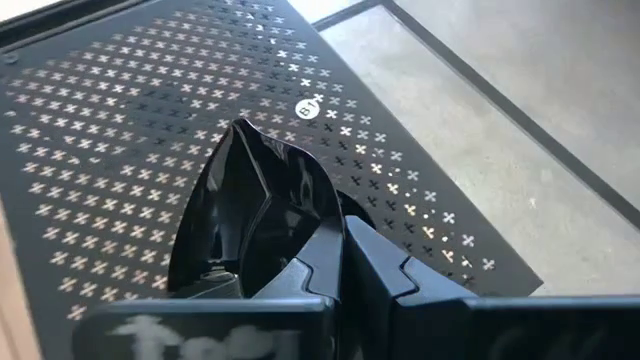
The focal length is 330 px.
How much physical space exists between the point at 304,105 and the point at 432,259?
123 millimetres

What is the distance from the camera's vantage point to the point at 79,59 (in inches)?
9.02

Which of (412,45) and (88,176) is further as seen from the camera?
(412,45)

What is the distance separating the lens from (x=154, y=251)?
17.3 centimetres

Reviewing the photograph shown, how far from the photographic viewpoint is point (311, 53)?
0.236m

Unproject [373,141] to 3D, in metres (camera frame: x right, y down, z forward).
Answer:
(0.034, -0.023, 0.203)

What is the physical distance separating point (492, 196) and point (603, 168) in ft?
1.762

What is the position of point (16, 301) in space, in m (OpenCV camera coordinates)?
(-0.280, 0.114, 0.299)

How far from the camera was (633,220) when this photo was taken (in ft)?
4.215

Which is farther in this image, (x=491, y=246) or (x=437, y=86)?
(x=437, y=86)

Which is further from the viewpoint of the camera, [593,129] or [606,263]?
[593,129]

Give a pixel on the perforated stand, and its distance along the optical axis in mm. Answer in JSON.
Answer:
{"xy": [309, 108], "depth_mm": 215}

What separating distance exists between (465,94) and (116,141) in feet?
5.281

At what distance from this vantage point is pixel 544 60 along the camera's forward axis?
1645 mm

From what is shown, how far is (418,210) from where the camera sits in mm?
183

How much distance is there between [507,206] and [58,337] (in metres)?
1.423

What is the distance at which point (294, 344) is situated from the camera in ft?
0.112

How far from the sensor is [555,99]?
5.036 ft
